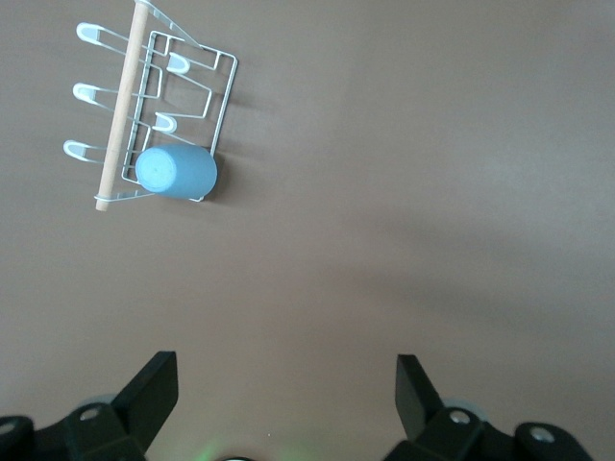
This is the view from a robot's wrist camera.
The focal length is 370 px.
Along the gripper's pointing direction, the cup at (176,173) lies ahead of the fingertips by 0.289 meters.
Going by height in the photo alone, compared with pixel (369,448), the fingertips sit higher.
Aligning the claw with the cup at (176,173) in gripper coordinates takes 0.150 meters left and 0.110 meters up.
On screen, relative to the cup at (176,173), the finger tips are lower.
